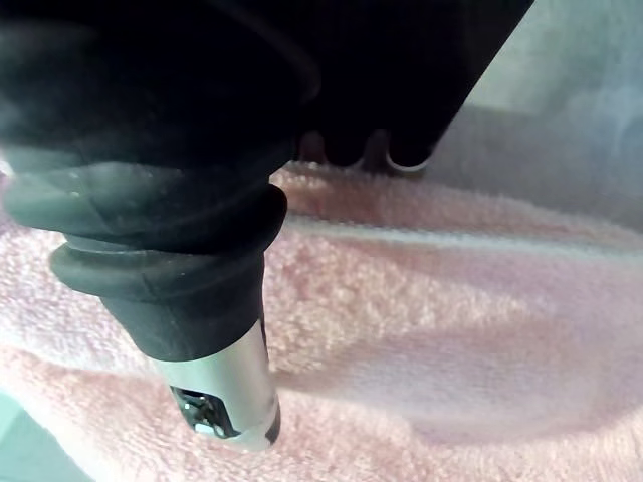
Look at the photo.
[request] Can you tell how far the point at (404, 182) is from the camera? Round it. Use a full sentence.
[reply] The scene depth at the point at (404, 182) is 15 centimetres.
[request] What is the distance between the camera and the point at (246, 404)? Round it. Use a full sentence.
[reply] The distance between the camera and the point at (246, 404) comes out to 8 centimetres.
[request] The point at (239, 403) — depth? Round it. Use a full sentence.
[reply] In camera coordinates, the point at (239, 403) has a depth of 7 centimetres.
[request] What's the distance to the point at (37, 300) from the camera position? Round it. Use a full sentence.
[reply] From the viewpoint of this photo, the point at (37, 300) is 10 centimetres away.
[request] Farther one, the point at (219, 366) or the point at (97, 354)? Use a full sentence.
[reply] Measured from the camera, the farther of the point at (219, 366) and the point at (97, 354) is the point at (97, 354).
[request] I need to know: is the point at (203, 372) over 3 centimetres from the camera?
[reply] Yes.
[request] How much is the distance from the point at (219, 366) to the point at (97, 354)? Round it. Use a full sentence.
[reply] The 3D distance between the point at (219, 366) and the point at (97, 354) comes to 7 centimetres.
